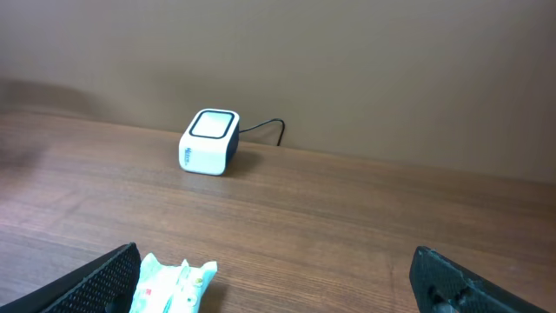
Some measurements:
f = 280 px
[request] Where along the depth axis is the point at (127, 22), counting from the camera, in cm? Round it.
[reply] 60 centimeters
[request] I want to know how far the point at (34, 29) is from the camera. (Unit: cm) Round it.
[reply] 66 centimeters
[request] What is the depth value of the point at (242, 156), in cm? Round it.
[reply] 58 centimeters
